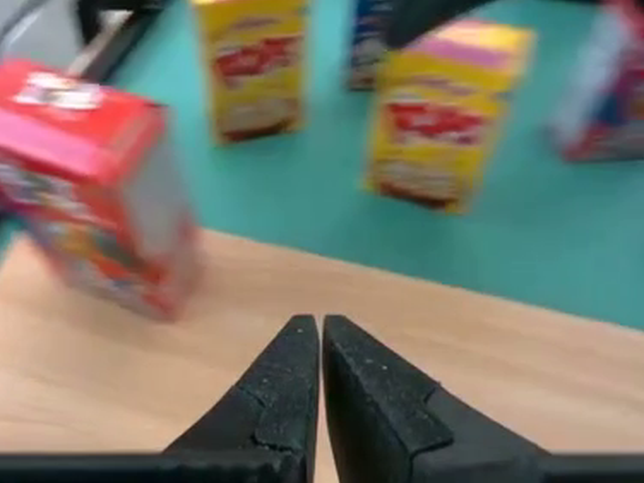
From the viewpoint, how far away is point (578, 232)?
0.392 m

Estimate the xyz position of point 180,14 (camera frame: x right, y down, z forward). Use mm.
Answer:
(-133, -213, 508)

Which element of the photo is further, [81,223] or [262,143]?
[262,143]

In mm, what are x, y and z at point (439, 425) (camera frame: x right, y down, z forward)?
(13, 21, 65)

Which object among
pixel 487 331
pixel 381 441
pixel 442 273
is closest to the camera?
pixel 381 441

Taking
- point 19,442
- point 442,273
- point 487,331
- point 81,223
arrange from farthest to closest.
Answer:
point 442,273
point 487,331
point 19,442
point 81,223

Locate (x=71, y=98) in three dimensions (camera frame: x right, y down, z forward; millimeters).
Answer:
(-91, -52, 194)

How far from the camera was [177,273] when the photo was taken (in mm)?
270

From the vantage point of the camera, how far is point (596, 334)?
299 mm

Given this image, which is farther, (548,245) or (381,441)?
(548,245)

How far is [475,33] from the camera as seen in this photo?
310 millimetres

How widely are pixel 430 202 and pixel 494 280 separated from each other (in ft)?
0.219

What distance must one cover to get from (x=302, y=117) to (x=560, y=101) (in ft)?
0.629

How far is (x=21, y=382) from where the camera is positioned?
26.0cm

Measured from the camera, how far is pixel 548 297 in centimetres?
36.1

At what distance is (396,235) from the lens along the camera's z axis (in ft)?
1.248

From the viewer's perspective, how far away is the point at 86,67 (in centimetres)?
44.1

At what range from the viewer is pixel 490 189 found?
1.343ft

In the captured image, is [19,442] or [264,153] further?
[264,153]

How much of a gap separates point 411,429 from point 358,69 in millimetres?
416

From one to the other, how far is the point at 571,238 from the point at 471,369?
0.155m

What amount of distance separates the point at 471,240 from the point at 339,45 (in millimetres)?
221

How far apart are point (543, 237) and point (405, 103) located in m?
0.138
